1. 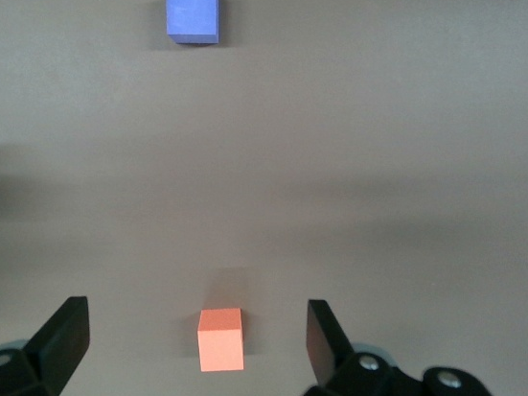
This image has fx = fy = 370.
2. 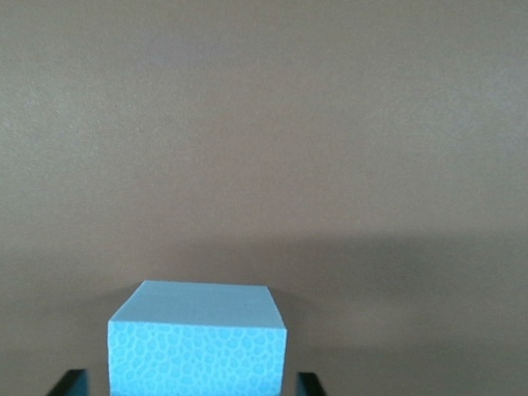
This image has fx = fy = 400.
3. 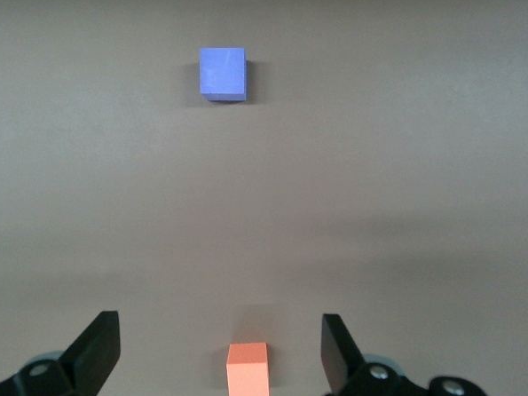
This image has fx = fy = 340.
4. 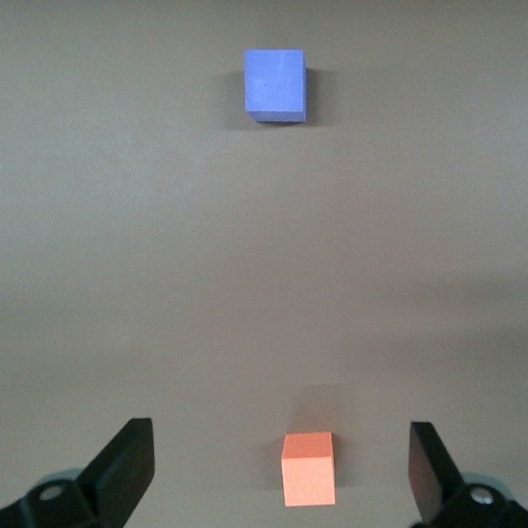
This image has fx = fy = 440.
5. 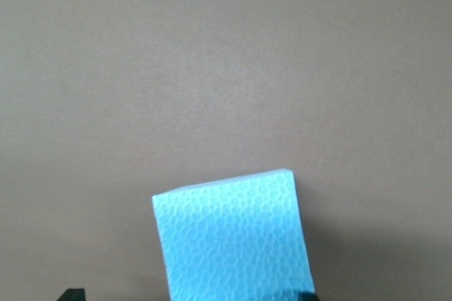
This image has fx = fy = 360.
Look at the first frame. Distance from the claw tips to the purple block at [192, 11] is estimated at 37.2 centimetres.
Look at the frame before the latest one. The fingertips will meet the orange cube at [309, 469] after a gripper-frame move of 0.9 centimetres right, 21.4 centimetres down and 32.7 centimetres forward.
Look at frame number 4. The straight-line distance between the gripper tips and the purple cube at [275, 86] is 37.2 centimetres.
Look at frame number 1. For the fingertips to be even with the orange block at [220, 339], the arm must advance 32.7 centimetres.
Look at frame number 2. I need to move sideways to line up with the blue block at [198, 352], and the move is 0.3 centimetres right.
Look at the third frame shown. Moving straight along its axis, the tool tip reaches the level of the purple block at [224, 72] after 31.8 centimetres.
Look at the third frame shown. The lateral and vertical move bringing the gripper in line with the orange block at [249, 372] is 1.9 centimetres right and 24.4 centimetres down.
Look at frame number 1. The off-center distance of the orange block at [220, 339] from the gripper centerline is 0.7 centimetres right.
